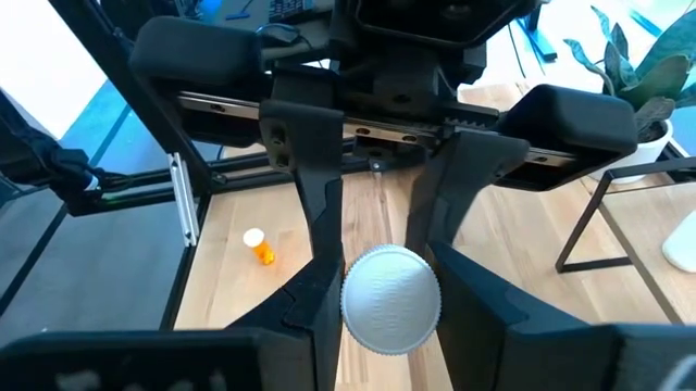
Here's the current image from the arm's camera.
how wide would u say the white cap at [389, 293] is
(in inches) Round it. 1
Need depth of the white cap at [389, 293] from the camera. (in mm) 88
